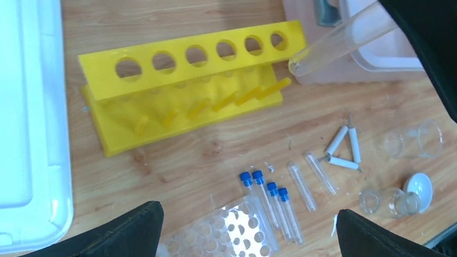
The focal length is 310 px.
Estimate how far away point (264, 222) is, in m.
0.398
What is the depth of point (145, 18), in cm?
35.4
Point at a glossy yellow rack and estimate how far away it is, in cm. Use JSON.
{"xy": [151, 105], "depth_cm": 34.0}
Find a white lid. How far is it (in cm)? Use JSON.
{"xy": [10, 212], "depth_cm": 28.7}
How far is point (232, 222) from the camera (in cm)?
38.2
